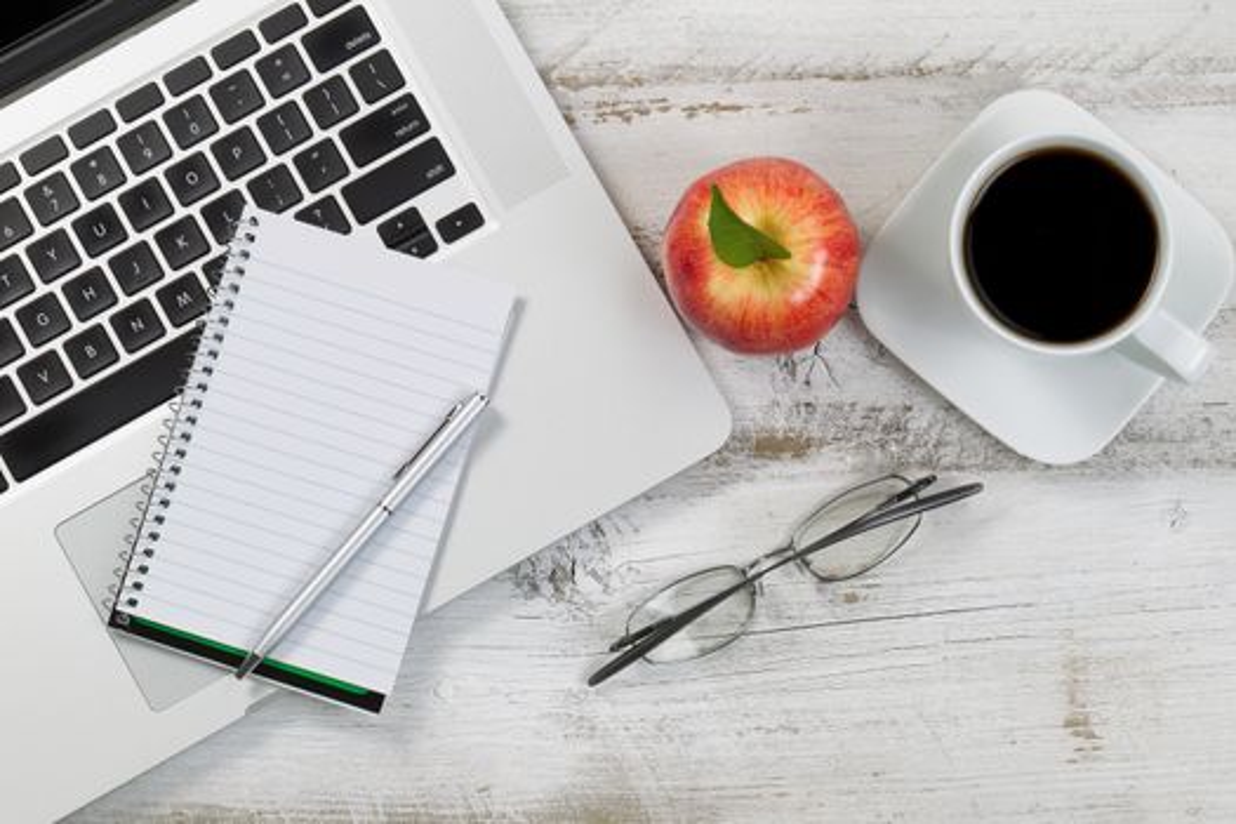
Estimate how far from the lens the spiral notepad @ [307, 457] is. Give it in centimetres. 70
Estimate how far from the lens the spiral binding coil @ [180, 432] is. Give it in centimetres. 69
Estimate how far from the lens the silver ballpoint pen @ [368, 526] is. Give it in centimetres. 69
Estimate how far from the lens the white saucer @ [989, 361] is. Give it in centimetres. 71
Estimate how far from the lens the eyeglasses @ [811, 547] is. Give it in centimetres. 73
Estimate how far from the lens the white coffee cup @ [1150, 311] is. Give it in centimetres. 65
